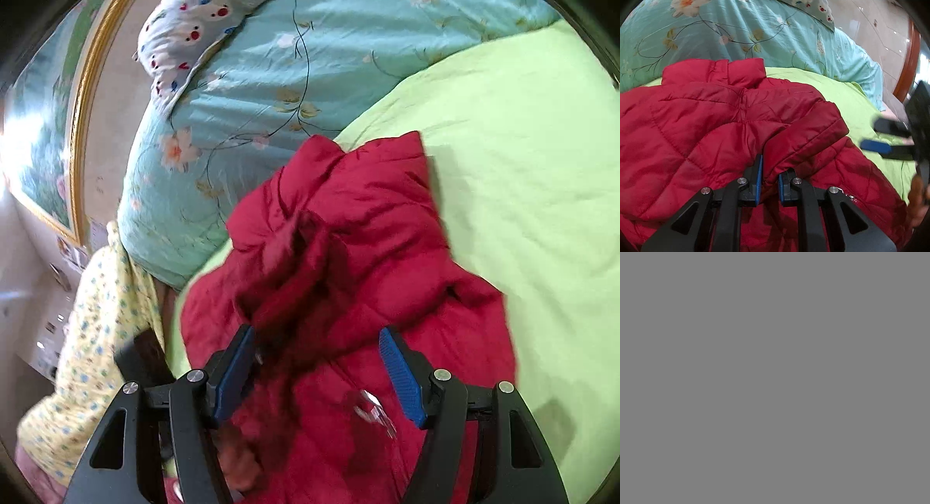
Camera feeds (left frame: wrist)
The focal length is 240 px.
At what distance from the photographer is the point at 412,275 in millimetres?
168

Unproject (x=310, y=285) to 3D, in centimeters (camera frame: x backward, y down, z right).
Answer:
(-20.2, 1.7, -0.3)

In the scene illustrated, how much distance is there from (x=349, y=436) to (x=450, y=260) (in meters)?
0.16

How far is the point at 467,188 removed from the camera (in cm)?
18.4

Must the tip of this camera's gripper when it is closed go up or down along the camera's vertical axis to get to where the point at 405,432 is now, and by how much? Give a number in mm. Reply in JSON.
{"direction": "down", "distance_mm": 74}

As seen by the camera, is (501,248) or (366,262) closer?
(501,248)

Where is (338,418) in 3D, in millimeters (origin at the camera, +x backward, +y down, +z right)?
(-173, 130, 20)

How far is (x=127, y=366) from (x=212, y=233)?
48.1cm

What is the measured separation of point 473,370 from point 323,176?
292 millimetres

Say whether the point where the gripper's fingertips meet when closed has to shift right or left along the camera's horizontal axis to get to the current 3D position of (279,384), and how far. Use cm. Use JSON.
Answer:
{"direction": "left", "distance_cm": 4.0}

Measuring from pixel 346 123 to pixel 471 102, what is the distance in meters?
0.22

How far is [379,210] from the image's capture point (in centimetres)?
18.8

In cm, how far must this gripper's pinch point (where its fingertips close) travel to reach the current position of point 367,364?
7.4

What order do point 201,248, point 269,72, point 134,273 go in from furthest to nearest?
1. point 134,273
2. point 201,248
3. point 269,72

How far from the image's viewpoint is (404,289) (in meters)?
0.17

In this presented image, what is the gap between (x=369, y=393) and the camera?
162mm

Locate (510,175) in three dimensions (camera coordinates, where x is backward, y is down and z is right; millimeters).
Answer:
(-146, -80, 174)

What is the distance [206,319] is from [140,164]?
41.8cm

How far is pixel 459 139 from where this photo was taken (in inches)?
7.85

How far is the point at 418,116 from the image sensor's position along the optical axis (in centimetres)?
25.3

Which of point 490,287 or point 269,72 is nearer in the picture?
point 490,287

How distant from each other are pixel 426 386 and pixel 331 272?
0.15 m

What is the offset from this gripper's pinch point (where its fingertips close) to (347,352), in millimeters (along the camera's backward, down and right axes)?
(-64, 38, 27)

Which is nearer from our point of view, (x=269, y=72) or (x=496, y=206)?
(x=496, y=206)

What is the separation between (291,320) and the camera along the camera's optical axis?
0.21 meters

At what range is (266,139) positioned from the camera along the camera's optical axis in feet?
1.26

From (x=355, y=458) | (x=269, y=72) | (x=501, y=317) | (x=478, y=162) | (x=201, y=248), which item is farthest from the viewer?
(x=201, y=248)
